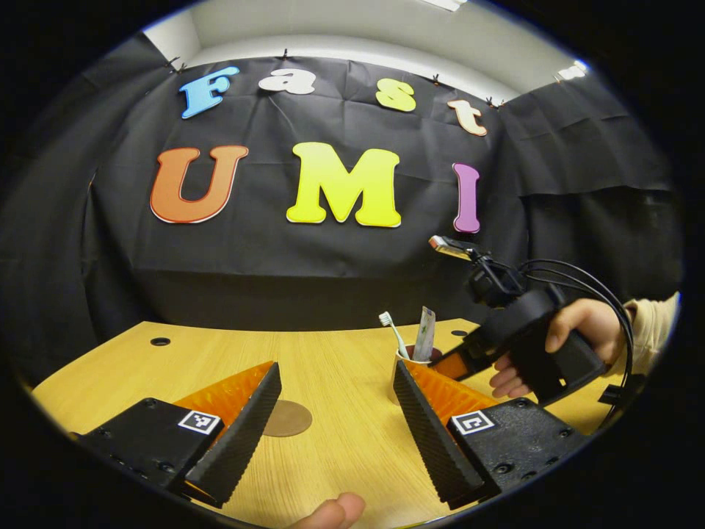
Depth reading at the coaster @ x=286, y=417? Round it. Answer: 24 cm
From the camera's viewpoint, is pixel x=202, y=369 closer in than pixel x=352, y=150? Write 1 for yes and 0 for no. Answer: 1
What's the distance from my viewpoint to pixel x=335, y=264? Round it. Answer: 64 cm
Tell me the distance between the camera and pixel x=266, y=158. Round it. Answer: 58 cm
depth from camera for pixel x=295, y=123
Round it. Answer: 61 cm
Which one is closer to the lens, pixel x=197, y=323 or pixel x=345, y=157, in this image? Answer: Pixel x=197, y=323
Find the real distance, not the image one, between pixel x=202, y=369 and the coaster @ x=286, y=417. Round it. Answer: 20 cm
